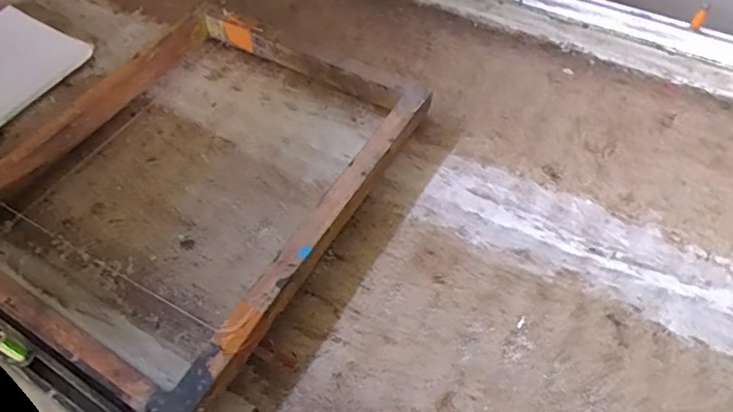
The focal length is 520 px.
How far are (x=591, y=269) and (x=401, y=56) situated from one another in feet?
1.383

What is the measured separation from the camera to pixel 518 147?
696 millimetres

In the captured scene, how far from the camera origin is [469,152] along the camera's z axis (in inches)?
27.35

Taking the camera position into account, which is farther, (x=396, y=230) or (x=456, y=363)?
(x=396, y=230)

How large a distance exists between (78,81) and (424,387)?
2.265ft

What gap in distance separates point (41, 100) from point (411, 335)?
0.632 meters

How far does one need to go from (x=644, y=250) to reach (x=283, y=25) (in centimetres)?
63.4

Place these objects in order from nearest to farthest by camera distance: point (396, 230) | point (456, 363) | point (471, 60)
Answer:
point (456, 363)
point (396, 230)
point (471, 60)

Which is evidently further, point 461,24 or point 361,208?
point 461,24

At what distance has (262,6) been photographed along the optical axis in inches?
35.07

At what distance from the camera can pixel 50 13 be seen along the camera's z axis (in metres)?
0.889

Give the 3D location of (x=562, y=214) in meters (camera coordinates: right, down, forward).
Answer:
(0.236, 0.010, 0.636)

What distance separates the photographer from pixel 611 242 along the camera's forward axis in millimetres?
614

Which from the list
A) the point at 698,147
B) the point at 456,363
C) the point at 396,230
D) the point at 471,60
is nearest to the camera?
the point at 456,363

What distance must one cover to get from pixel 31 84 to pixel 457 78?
639 mm

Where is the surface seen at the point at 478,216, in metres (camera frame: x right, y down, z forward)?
(0.134, 0.012, 0.634)

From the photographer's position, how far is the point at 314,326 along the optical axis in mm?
552

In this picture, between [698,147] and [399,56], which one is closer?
[698,147]

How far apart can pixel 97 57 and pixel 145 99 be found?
0.153 metres

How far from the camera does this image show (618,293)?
577mm

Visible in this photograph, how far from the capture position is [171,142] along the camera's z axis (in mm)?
702

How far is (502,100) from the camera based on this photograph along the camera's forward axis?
29.64 inches

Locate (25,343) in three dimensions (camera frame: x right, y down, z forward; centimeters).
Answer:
(-37.8, 15.2, 56.9)
